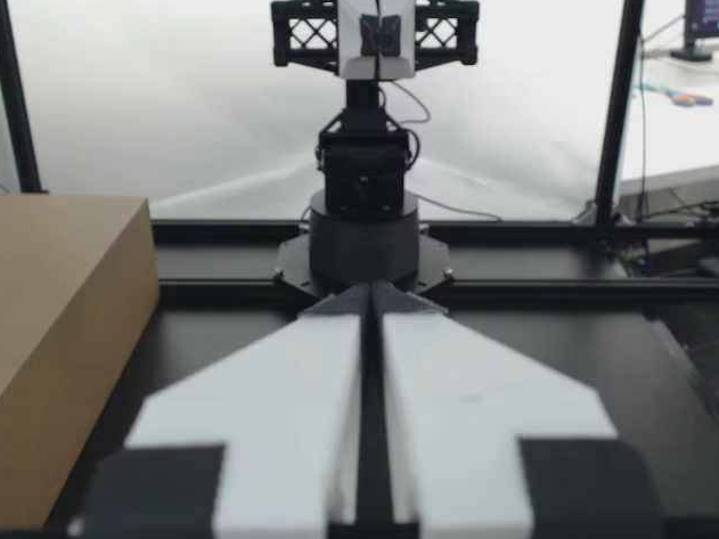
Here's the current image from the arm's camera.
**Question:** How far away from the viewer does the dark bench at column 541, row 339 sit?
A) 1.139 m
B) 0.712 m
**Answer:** B

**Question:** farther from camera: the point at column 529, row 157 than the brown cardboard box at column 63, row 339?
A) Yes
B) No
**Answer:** A

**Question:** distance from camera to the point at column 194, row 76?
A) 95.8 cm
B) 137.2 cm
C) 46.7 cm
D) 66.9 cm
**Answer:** A

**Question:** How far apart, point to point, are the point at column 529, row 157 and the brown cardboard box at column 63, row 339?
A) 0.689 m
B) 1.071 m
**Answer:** A

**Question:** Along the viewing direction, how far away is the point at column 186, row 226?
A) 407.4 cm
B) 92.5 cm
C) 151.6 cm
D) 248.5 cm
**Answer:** B

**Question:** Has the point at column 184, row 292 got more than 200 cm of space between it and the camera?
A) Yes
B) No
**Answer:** B

